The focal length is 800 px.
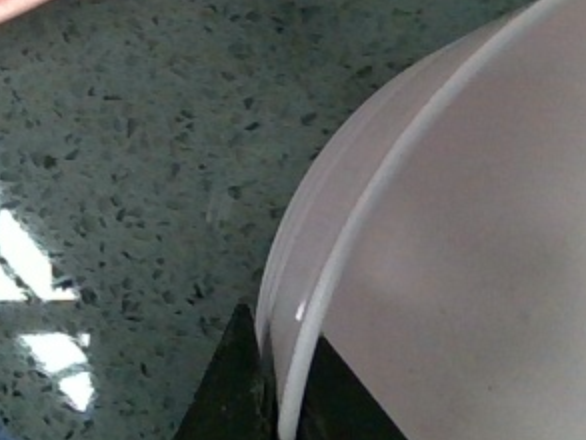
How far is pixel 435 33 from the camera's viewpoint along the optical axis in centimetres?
15.3

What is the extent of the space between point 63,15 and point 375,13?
0.059 m

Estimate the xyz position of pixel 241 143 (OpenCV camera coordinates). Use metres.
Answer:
(-0.010, -0.015, 0.150)

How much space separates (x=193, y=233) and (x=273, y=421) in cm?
6.8

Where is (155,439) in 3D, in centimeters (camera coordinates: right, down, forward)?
(-2.6, 4.1, 15.3)

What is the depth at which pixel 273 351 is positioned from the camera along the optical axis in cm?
9.0

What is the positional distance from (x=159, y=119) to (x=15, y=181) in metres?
0.029

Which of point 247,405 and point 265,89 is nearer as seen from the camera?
point 247,405

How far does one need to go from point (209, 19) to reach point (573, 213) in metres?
0.074

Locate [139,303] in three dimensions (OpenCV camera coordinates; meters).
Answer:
(-0.029, 0.016, 0.150)

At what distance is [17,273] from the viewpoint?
14.6cm

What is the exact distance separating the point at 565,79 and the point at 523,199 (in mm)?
23

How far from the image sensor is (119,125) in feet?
0.479

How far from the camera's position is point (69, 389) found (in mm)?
149

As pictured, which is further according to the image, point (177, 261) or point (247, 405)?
point (177, 261)

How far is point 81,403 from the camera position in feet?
0.491

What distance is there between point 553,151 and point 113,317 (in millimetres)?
84

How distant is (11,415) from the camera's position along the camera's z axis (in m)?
0.148

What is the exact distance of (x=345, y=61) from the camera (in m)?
0.151

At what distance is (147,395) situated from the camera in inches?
5.98
